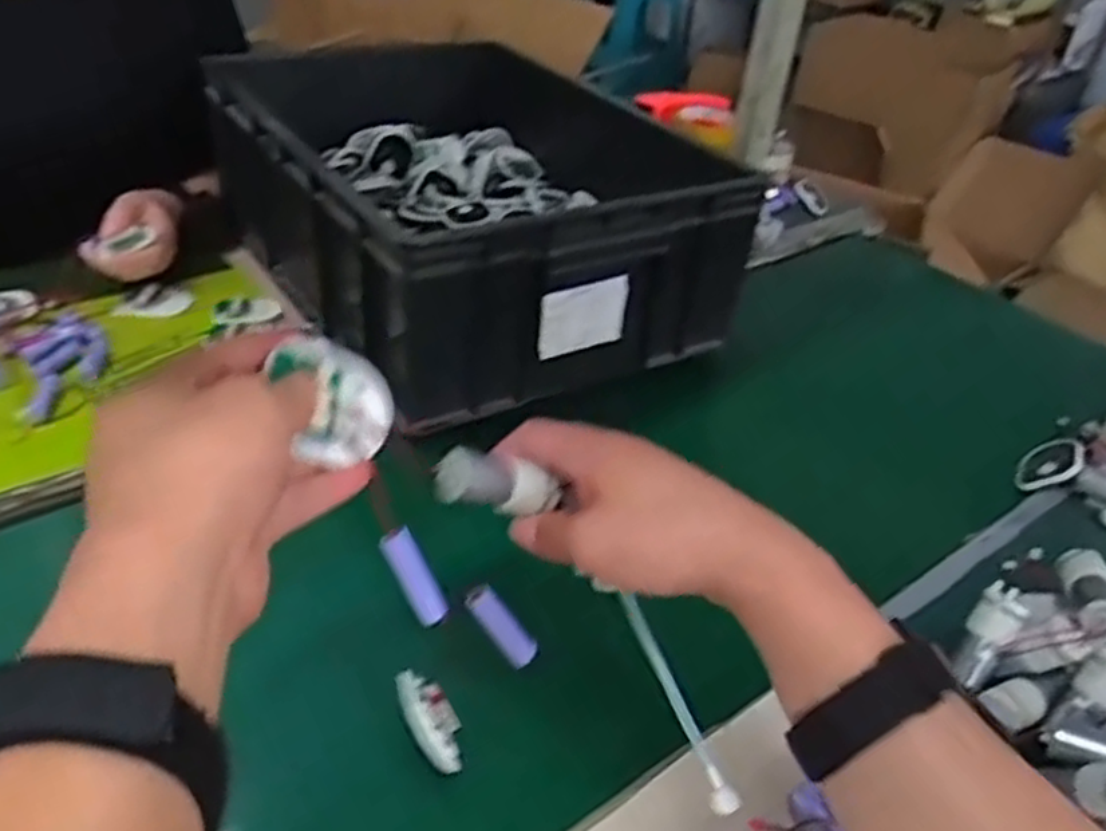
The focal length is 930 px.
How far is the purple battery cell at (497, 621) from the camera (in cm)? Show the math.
Edges: (471, 590), (530, 662)
Actual size ≈ 5.1 cm
Apparent size = √((530 - 471)² + (662 - 590)²) = 93 px
Depth = focal length × actual size / apparent size = 930 × 5.1 / 93 = 51.0 cm
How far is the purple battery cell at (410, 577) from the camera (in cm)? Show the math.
Edges: (390, 532), (438, 623)
Actual size ≈ 5.1 cm
Apparent size = √((438 - 390)² + (623 - 532)²) = 103 px
Depth = focal length × actual size / apparent size = 930 × 5.1 / 103 = 46.0 cm
